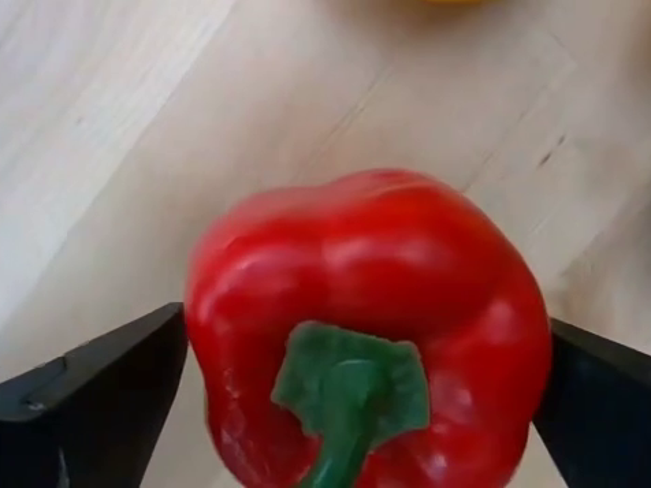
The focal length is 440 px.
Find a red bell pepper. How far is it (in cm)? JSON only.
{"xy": [368, 310], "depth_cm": 8.6}
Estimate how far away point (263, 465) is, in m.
0.093
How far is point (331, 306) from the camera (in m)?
0.087
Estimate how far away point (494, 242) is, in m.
0.087
